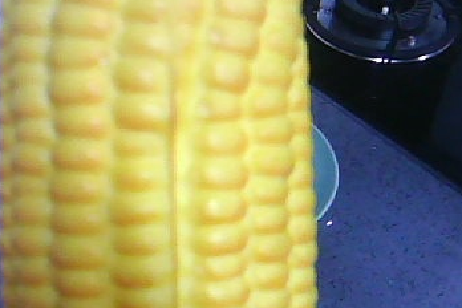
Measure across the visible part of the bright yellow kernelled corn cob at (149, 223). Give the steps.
Physical size ≈ 4.6 cm
Edge pixels: (1, 226), (313, 221)
Apparent size = sqrt((313 - 1)^2 + (226 - 221)^2) = 312 px
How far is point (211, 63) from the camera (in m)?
0.085
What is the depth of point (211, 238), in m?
0.087
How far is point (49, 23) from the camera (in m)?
0.084
